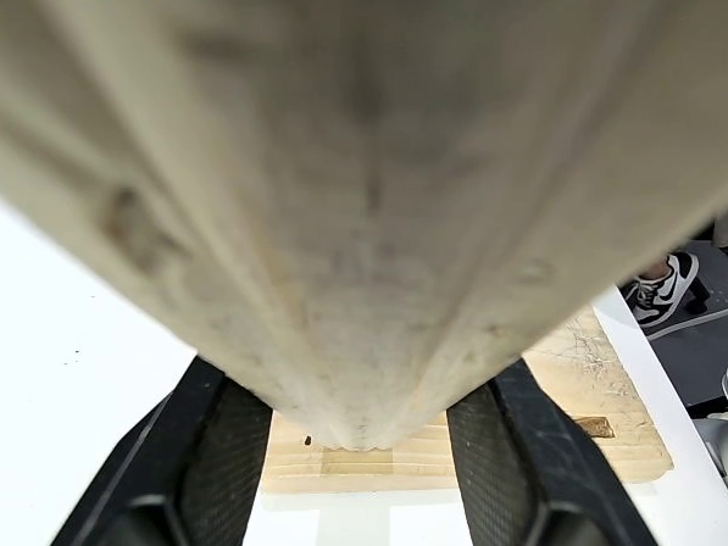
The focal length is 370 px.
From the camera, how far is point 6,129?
3.3cm

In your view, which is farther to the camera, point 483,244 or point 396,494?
point 396,494

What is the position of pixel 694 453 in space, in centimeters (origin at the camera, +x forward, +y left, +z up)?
(26.2, -24.6, -13.4)

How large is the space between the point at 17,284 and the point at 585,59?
0.32 metres

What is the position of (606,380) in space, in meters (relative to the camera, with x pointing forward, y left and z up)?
(0.231, -0.155, -0.069)

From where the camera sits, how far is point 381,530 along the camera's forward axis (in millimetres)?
187

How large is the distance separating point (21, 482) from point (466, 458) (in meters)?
0.22

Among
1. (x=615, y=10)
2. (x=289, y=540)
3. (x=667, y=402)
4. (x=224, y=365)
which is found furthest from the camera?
(x=667, y=402)

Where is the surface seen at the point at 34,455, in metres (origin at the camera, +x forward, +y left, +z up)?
(0.182, 0.168, -0.093)

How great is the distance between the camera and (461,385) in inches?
2.59

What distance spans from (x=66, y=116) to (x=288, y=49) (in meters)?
0.02

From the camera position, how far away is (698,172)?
0.03 metres

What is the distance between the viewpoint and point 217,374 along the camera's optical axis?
65 mm

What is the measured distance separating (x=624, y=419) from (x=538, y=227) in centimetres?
24.2

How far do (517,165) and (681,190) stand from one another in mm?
16

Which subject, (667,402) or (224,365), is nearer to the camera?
(224,365)

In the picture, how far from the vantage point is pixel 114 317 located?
240 millimetres

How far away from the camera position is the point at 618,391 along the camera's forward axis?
0.23m

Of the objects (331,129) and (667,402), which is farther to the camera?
(667,402)

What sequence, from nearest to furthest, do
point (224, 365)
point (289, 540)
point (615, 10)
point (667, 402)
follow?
point (615, 10) → point (224, 365) → point (289, 540) → point (667, 402)

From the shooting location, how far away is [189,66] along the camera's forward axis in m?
0.03

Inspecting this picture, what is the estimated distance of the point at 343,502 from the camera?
193 mm

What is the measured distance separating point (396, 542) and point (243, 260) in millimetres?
204
